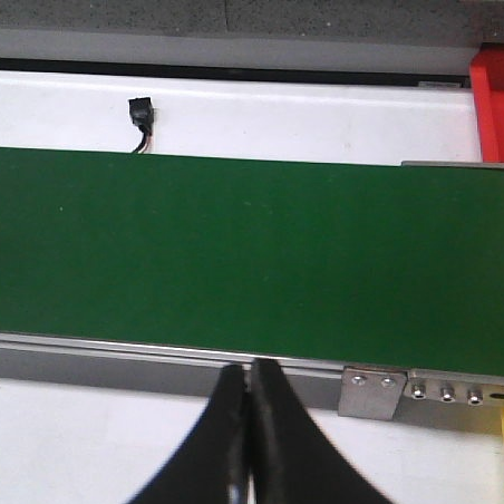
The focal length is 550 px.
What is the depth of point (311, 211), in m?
0.356
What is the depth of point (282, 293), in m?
0.323
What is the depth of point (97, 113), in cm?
53.5
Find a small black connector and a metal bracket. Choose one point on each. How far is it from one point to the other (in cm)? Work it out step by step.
Small black connector: pixel (141, 106), depth ≈ 51.4 cm
Metal bracket: pixel (370, 390), depth ≈ 30.8 cm
Difference across the image ≈ 27.3 cm
Depth difference = 51.4 - 30.8 = 20.6 cm
Total distance = √(difference across the image² + depth difference²) = √(27.3² + 20.6²) = 34.2 cm
